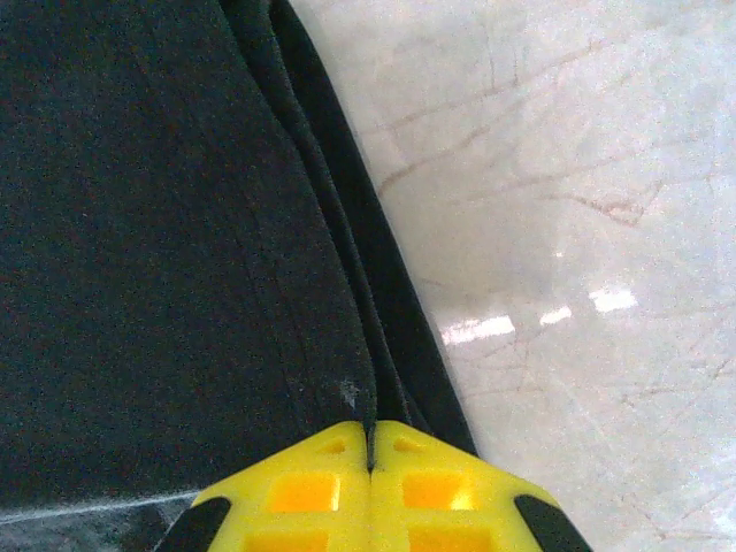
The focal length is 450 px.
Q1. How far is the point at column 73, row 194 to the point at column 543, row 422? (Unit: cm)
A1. It comes to 13.9 cm.

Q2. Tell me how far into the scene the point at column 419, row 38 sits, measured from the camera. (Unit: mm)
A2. It's roughly 92 mm from the lens.

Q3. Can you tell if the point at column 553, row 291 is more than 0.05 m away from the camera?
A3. yes

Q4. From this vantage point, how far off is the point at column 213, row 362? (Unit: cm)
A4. Roughly 12.7 cm.

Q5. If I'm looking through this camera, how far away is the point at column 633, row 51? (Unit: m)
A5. That's 0.086 m.

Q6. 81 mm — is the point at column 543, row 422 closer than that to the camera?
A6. no

